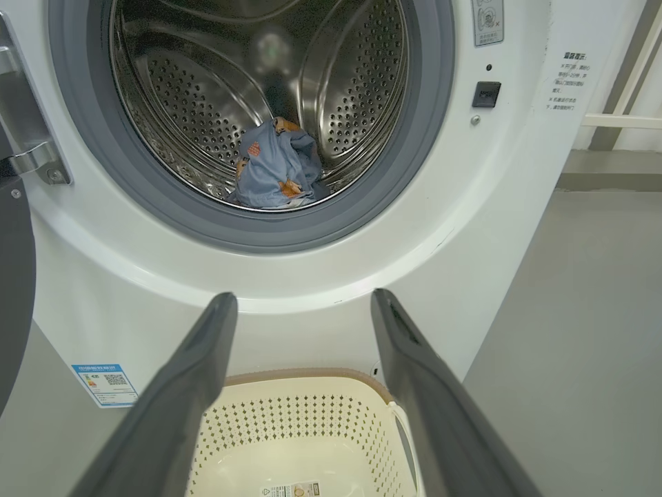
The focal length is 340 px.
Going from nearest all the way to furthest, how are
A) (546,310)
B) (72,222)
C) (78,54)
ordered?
(78,54) → (72,222) → (546,310)

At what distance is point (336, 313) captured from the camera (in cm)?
40.3

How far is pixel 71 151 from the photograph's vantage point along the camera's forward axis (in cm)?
27.3

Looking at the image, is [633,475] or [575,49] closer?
[575,49]

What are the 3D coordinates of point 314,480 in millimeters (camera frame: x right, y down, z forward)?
(-22, 302, 443)

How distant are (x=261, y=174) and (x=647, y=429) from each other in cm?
67.1

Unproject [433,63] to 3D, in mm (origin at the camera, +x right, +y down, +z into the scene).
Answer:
(82, -148, 272)

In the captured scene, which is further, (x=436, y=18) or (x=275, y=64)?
(x=275, y=64)

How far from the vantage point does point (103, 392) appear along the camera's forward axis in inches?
17.29

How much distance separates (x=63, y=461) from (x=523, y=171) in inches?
25.98

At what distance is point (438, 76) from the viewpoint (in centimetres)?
27.8

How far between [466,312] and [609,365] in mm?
372

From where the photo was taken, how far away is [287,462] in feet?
1.500

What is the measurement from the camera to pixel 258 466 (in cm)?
45.0

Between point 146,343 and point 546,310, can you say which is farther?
point 546,310

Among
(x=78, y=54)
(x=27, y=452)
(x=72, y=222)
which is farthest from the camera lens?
(x=27, y=452)

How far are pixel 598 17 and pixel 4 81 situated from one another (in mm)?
442

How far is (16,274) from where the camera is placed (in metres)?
0.247

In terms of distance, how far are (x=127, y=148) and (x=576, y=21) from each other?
0.377 meters

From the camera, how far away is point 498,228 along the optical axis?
0.359 metres

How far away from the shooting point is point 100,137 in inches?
10.65

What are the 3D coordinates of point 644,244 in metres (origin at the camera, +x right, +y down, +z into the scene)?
(0.820, -0.012, 0.901)

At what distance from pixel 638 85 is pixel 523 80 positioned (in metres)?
1.288
